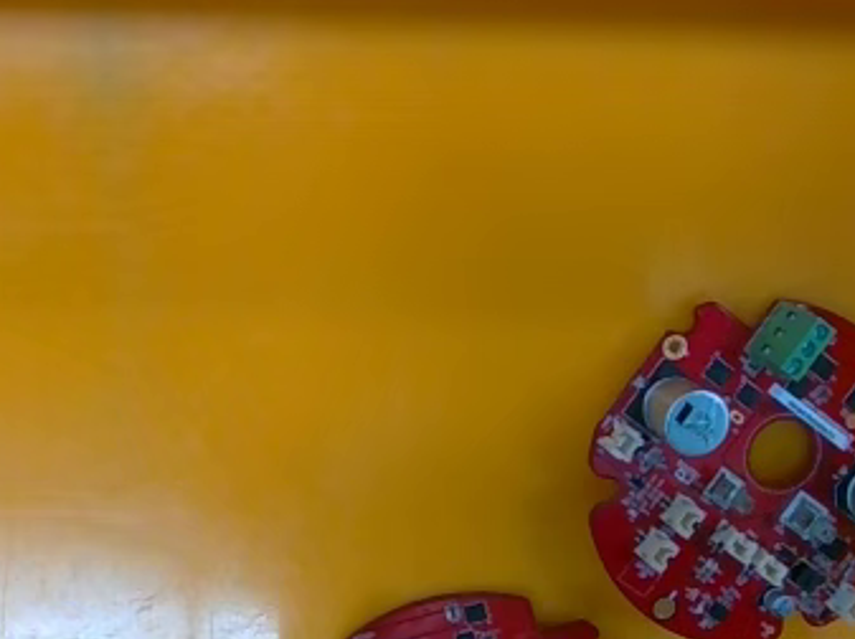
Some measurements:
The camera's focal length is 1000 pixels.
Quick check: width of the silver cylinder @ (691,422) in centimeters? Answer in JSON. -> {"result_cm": 2.0}
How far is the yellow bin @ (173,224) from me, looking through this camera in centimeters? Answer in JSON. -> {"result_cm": 23.7}
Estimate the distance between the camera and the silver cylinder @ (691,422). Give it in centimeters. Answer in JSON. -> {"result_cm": 23.1}
